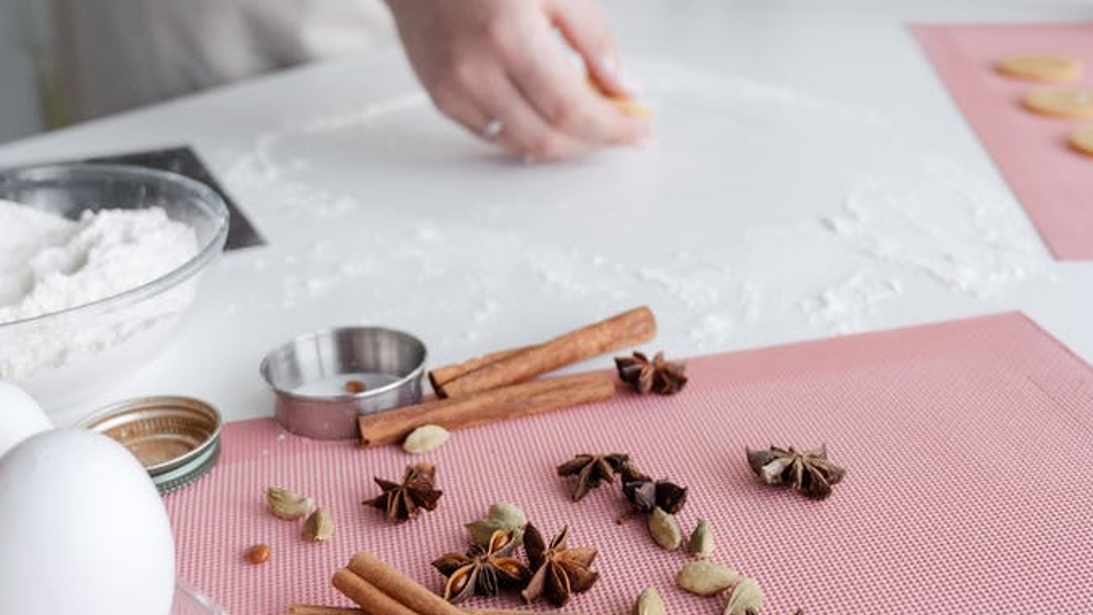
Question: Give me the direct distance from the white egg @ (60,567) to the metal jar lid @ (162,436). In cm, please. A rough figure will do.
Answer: Around 13 cm, point to point.

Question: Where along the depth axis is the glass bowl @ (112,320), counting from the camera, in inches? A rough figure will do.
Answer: 18 in from the camera.

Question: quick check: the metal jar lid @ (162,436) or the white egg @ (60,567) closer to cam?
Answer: The white egg is closest.

